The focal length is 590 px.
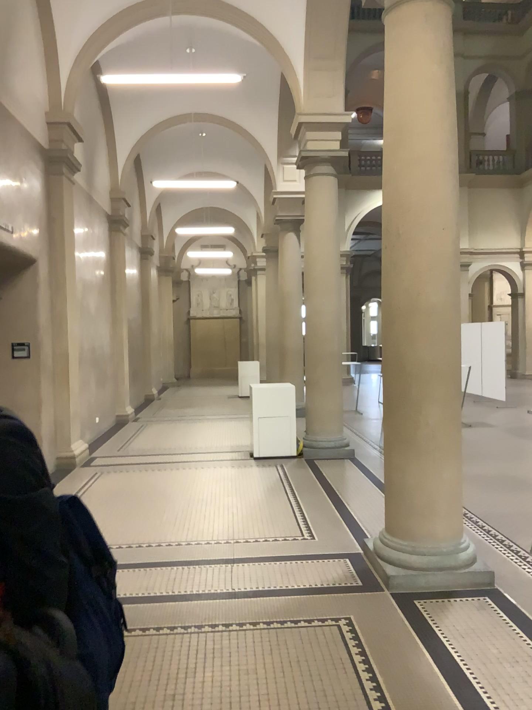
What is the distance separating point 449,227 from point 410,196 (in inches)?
13.1

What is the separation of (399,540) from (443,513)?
0.36 meters

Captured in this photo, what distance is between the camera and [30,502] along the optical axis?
3.90 ft

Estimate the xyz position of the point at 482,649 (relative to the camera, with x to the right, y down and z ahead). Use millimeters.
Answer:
(1145, 1589, 3127)

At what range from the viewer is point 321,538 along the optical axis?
476 cm

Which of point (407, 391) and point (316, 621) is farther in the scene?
point (407, 391)

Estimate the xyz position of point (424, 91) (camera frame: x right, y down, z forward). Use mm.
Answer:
(1066, -1711, 3973)

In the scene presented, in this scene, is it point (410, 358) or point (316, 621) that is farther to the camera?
point (410, 358)

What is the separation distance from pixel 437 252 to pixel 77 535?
3.27 m

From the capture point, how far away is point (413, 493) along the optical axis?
4.07 metres

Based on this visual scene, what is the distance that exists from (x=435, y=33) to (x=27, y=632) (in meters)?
4.24

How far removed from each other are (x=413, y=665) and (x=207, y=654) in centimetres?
105

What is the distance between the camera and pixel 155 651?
314 cm

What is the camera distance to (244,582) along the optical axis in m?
4.00

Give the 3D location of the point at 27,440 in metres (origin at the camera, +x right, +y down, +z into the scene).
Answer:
(-0.52, 0.21, 1.30)

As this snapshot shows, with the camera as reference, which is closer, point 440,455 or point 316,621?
point 316,621

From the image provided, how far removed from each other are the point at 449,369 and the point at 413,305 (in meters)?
0.49

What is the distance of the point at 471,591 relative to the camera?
3797 mm

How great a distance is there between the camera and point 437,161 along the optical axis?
13.1 feet

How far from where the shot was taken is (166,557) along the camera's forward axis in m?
4.46

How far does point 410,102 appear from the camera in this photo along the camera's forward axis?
3.97 m
